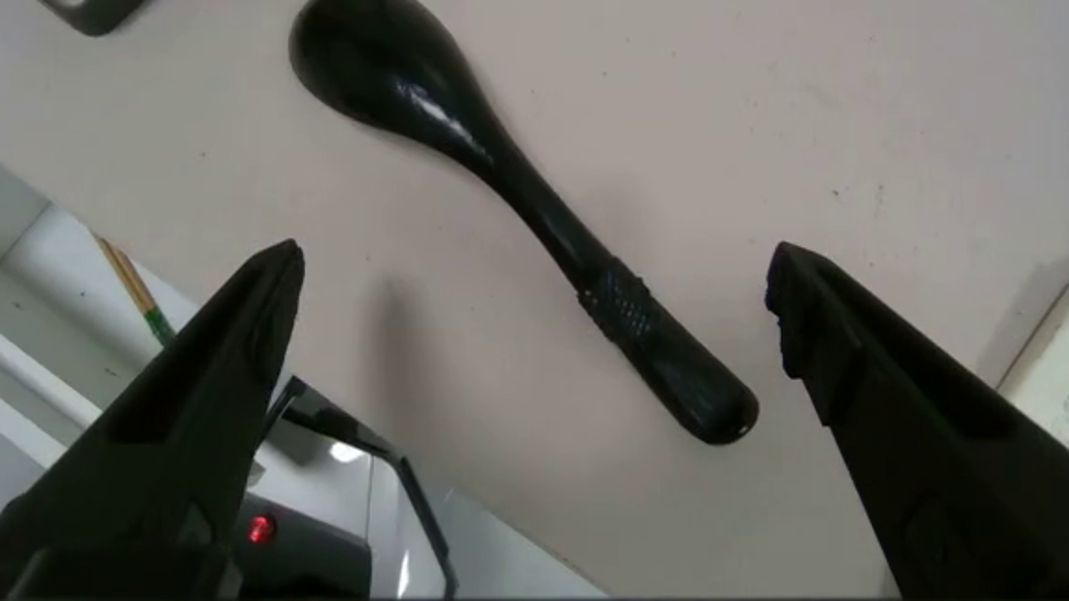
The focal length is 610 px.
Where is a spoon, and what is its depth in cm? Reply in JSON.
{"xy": [519, 211], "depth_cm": 15.3}
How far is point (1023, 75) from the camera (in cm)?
18.8
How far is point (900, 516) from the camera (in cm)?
8.2
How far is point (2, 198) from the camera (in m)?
0.55
